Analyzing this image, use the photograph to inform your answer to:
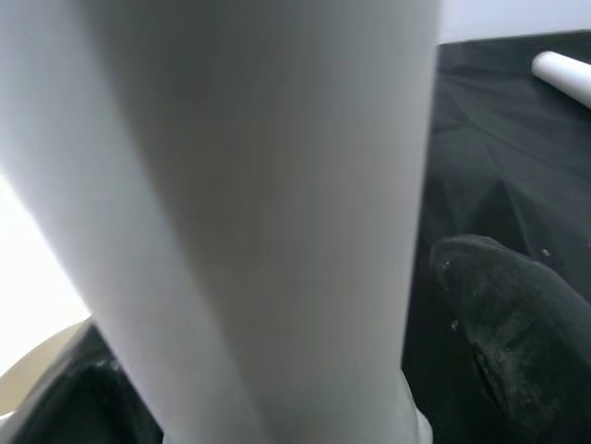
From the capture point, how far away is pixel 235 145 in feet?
0.14

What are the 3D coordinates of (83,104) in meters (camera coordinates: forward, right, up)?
(0.054, -0.030, 0.016)

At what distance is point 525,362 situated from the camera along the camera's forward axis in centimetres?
6.0

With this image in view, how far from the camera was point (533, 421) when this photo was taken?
0.197ft

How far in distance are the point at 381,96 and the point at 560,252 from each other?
0.580 ft

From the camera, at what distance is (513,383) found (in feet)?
0.20

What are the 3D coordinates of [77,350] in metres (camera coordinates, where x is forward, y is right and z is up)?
(0.056, -0.033, -0.020)

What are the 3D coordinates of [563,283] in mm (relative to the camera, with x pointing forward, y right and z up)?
(65, 47, -12)

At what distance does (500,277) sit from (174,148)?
5.8 centimetres

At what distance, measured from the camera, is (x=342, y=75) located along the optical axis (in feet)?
0.14

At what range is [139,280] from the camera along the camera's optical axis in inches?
2.06

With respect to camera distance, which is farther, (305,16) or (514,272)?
(514,272)

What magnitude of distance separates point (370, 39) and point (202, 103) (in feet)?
0.07

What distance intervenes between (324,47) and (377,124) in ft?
0.04

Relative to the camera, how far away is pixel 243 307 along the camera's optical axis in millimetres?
50

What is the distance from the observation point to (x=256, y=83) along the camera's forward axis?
0.134 ft

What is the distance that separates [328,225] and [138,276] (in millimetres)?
27

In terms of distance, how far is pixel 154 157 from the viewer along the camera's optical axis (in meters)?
0.04

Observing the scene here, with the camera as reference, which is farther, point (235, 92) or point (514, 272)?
point (514, 272)

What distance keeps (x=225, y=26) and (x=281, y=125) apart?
1.2 centimetres
